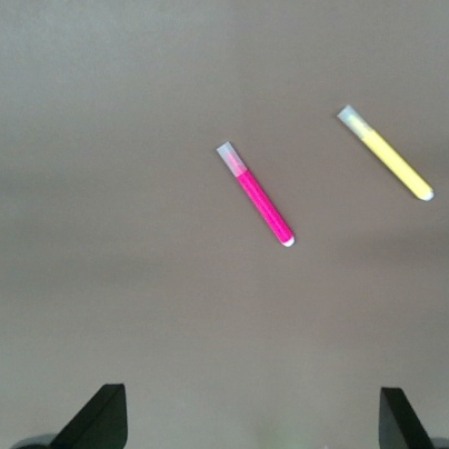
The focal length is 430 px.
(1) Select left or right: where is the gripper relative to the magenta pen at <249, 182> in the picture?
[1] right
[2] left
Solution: 1
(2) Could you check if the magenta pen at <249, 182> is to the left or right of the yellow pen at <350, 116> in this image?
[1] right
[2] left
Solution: 2
